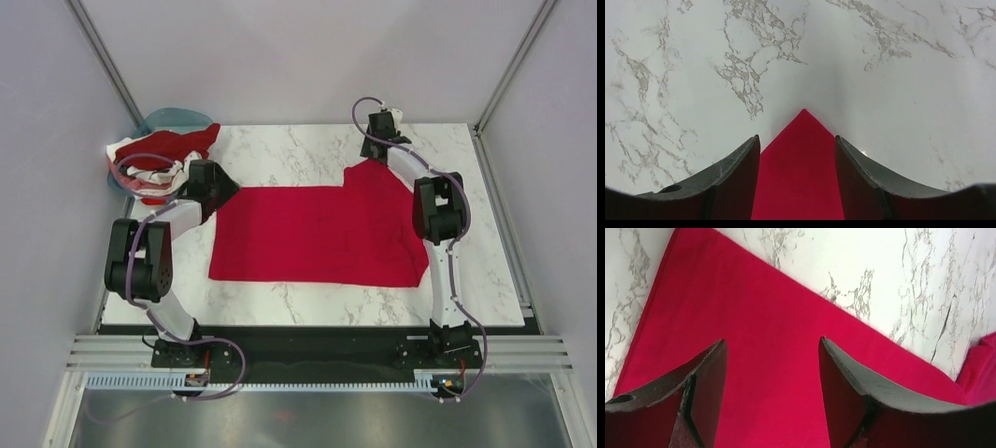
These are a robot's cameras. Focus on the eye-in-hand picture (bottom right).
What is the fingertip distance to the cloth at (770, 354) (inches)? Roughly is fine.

3 in

